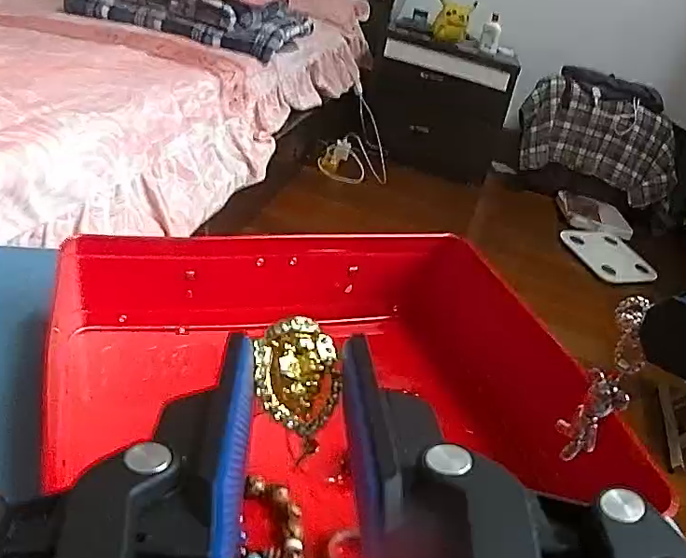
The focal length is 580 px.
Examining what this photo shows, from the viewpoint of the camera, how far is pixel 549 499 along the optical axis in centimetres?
7.6

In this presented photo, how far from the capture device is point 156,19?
1.181m

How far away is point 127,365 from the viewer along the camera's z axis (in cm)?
30.2

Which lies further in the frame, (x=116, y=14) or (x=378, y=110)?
(x=378, y=110)

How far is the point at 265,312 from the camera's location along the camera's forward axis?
0.348m

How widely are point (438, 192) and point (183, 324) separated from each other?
65.60 inches

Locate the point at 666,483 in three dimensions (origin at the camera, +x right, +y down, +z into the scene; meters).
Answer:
(0.143, 0.093, 0.213)

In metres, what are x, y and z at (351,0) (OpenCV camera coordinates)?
(0.045, -1.044, 1.986)

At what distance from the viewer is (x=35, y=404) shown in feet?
0.850

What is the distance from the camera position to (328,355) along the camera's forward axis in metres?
0.121

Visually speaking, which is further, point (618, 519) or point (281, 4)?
point (281, 4)

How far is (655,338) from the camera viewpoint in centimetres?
13.3

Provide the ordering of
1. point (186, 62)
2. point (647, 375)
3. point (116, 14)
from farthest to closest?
point (647, 375)
point (116, 14)
point (186, 62)

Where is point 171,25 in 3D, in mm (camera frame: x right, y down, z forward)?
(-391, -577, 1183)

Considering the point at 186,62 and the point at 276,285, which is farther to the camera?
the point at 186,62

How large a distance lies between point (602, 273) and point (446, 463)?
174.3 centimetres

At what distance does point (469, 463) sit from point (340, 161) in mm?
1882

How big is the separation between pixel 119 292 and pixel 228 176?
32.14 inches

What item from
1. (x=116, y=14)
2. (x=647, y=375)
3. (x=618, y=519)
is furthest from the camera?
(x=647, y=375)

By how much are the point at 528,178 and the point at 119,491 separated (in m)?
2.189

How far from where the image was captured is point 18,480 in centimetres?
22.0

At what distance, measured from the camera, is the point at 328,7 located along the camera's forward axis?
73.29 inches

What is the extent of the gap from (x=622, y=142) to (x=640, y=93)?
0.210 m
